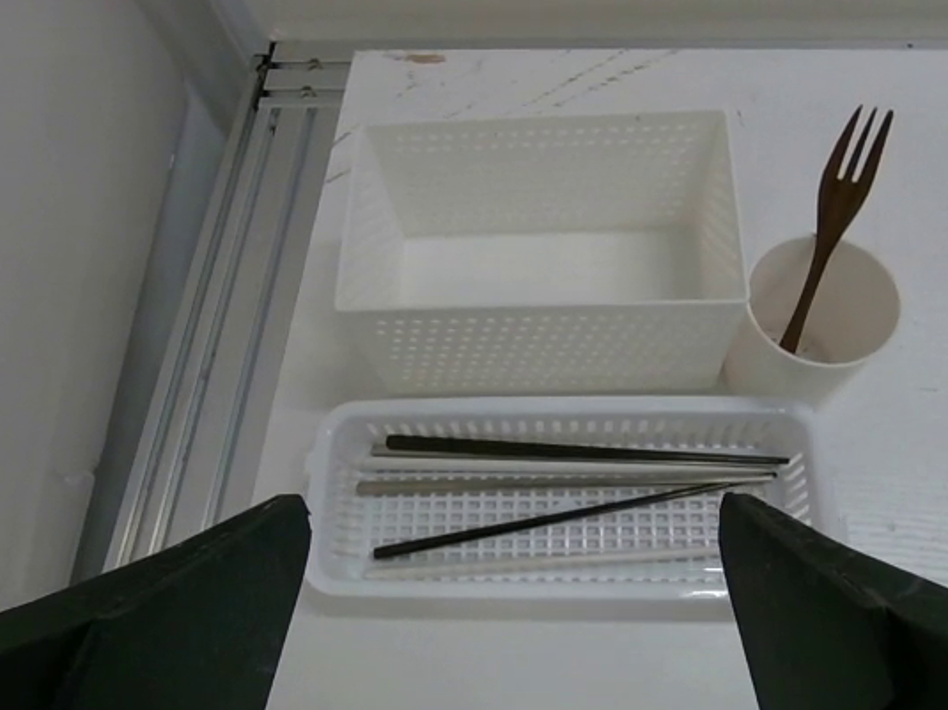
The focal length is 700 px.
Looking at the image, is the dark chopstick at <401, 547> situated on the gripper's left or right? left
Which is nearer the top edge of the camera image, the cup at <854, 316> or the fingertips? the cup at <854, 316>
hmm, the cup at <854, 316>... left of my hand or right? right
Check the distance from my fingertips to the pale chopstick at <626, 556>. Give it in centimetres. 23.6 cm
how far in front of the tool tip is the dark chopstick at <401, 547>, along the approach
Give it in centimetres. 10.9 cm
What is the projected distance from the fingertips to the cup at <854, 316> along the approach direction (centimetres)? 19.8 cm
